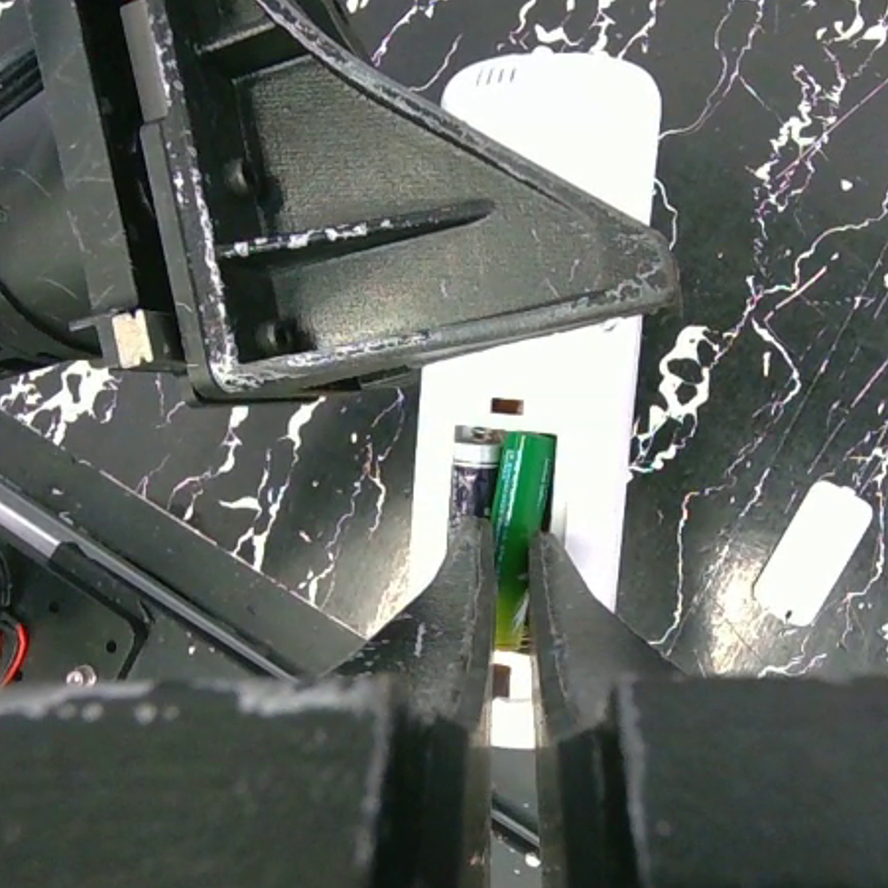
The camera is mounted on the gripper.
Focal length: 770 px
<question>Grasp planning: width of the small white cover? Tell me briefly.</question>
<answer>2.8 centimeters</answer>
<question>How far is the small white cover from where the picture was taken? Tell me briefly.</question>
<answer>Roughly 32.9 centimeters from the viewpoint.</answer>
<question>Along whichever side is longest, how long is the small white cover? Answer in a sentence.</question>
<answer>My estimate is 6.4 centimeters.</answer>
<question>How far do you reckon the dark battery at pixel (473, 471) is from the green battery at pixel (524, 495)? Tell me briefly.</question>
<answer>About 1.1 centimeters.</answer>
